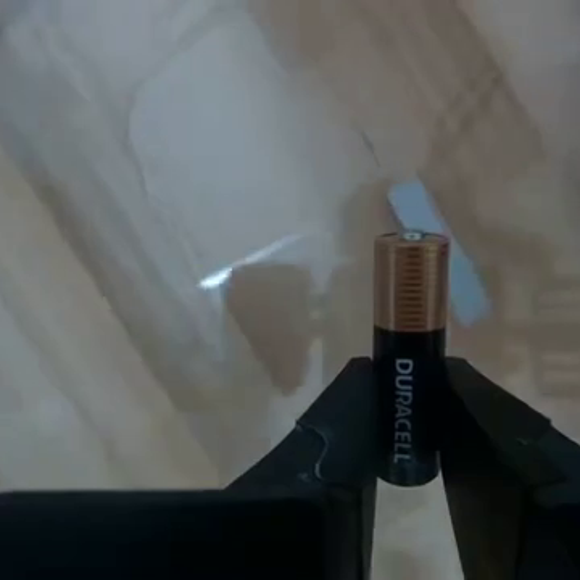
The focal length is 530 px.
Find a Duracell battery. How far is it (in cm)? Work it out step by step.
Pixel: (410, 252)
Edges: (374, 359), (443, 359)
Size in pixels = 443 - 374 = 69 px
Real size: about 1.2 cm
Depth = focal length * real size / size in pixels = 530 * 1.2 / 69 = 9.2 cm
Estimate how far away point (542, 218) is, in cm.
13.4
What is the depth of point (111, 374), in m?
0.15
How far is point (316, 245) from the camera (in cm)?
14.1
